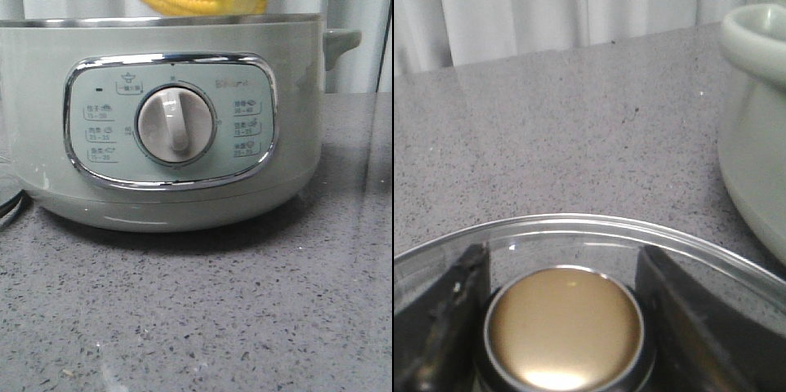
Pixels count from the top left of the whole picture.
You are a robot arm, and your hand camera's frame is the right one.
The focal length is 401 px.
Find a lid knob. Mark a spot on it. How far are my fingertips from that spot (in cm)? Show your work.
Where the fingertips would meet: at (561, 294), depth ≈ 11.6 cm
Lid knob: at (564, 326), depth ≈ 8.5 cm
Ahead = object depth - fingertip depth = 8.5 - 11.6 = -3.1 cm
Right of the fingertips ≈ 0.1 cm
Down from the fingertips ≈ -0.2 cm
Total distance = √(ahead² + right² + down²) = √((-3.1)² + 0.1² + (-0.2)²) = 3.1 cm
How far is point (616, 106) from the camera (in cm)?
38.1
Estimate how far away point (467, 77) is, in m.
0.474
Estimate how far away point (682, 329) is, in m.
0.080
